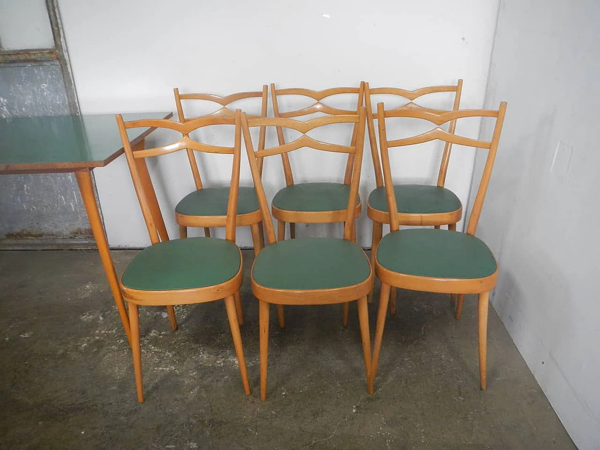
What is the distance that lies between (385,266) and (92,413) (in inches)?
45.3

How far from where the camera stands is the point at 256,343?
183cm

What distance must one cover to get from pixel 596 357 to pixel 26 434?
5.99 ft

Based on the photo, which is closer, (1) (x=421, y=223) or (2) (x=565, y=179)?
(2) (x=565, y=179)

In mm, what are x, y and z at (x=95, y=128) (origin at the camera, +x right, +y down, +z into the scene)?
(-918, -433, 1921)

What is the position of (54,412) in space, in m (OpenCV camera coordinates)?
(-0.87, 0.67, 1.52)

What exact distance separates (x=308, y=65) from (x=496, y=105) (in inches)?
36.8

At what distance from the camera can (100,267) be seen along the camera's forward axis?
2475mm

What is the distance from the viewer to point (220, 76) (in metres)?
2.23

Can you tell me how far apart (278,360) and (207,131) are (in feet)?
4.24

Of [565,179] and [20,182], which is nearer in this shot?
[565,179]

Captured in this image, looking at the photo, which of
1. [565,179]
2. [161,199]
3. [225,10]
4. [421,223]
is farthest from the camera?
[161,199]

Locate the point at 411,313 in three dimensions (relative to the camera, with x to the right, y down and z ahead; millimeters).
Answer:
(525, 417, 2006)

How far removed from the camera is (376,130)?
2.23m

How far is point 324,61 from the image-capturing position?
2.18 meters

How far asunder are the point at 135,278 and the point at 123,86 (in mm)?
1318

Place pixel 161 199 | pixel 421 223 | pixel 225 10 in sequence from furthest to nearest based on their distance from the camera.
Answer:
1. pixel 161 199
2. pixel 225 10
3. pixel 421 223

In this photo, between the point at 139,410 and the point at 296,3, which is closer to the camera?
the point at 139,410

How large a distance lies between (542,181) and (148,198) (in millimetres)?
1552

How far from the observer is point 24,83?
2.29 m

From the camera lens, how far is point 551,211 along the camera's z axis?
1502 millimetres

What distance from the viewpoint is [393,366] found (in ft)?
5.51

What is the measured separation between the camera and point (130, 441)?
55.3 inches
